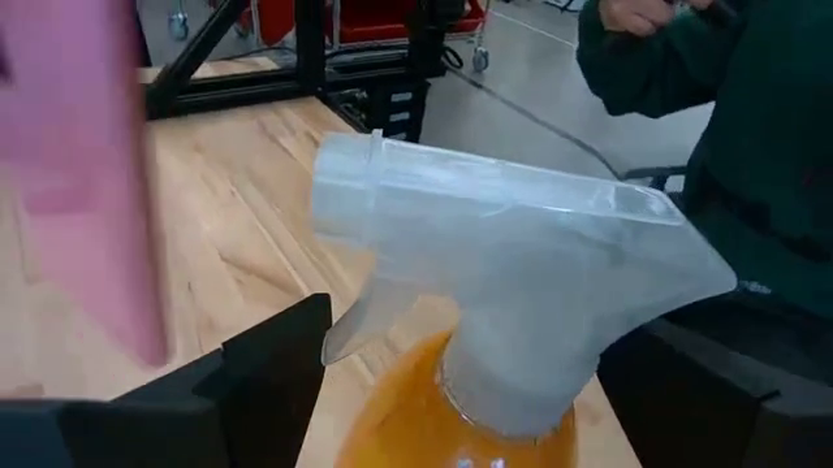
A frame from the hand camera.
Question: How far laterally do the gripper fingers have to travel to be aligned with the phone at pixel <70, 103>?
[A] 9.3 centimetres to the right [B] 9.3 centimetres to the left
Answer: [B]

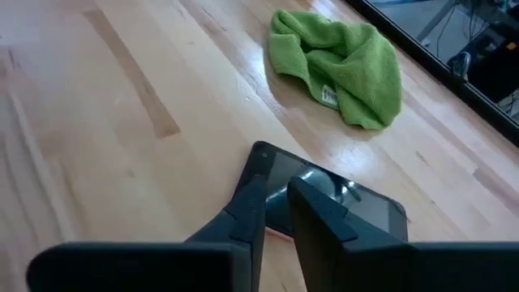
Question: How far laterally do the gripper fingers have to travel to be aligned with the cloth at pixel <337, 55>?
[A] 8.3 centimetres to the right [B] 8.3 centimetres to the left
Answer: [A]

